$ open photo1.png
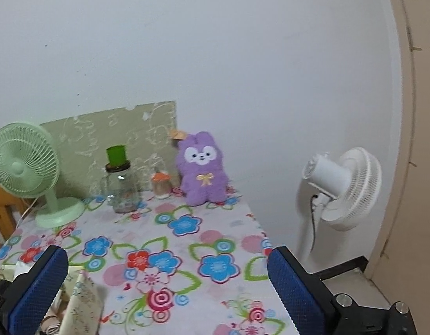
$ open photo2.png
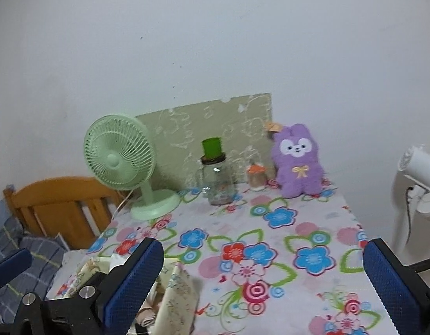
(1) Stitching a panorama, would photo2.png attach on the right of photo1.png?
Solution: no
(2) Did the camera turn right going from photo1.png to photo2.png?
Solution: no
